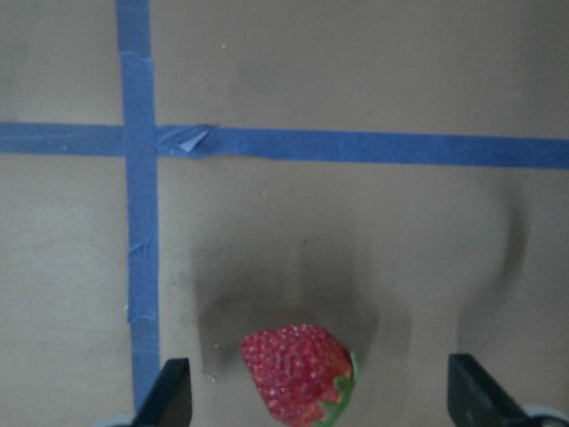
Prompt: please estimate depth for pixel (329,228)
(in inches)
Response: 5.7 inches

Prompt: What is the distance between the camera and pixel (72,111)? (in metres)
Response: 0.134 metres

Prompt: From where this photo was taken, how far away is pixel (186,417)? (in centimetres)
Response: 14.0 centimetres

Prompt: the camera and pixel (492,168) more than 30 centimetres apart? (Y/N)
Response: N

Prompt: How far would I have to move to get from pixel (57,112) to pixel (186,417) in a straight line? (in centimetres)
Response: 10.7 centimetres

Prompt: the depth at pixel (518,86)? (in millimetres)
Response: 136 millimetres

